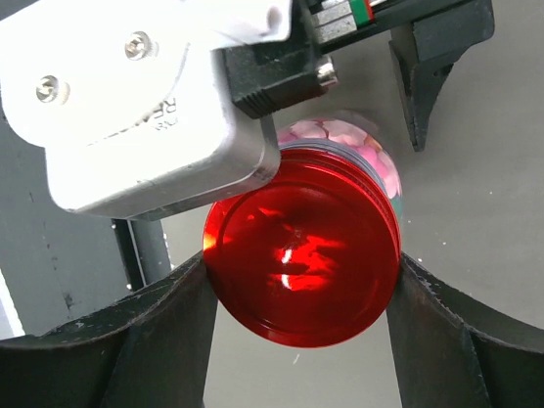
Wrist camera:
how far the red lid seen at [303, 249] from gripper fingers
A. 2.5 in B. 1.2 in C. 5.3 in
B
